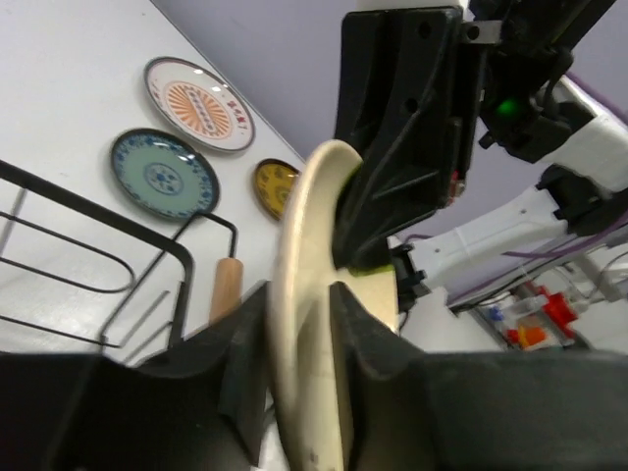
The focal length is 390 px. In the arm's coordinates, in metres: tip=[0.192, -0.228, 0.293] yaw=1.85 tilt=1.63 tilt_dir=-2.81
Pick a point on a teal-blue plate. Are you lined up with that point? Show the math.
Teal-blue plate: pixel (162, 174)
Where the gripper would land if it went straight down: (301, 282)
Error right in the picture ≈ -0.035 m
Error up in the picture ≈ 0.329 m
Picture right, in the arm's axes = (cos(yaw), sin(yaw)) = (cos(1.85), sin(1.85)) = (-0.276, 0.961)
Picture up, in the arm's axes = (-sin(yaw), cos(yaw)) = (-0.961, -0.276)
Move = error right × picture right + error up × picture up = -0.035 × (-0.276, 0.961) + 0.329 × (-0.961, -0.276) = (-0.307, -0.124) m
Goal = tip + move = (0.192, -0.228) + (-0.307, -0.124) = (-0.115, -0.352) m
Distance to move = √((-0.307)² + (-0.124)²) = 0.331 m
Lined up (within 0.02 m)? 0.331 ≥ 0.02, so no
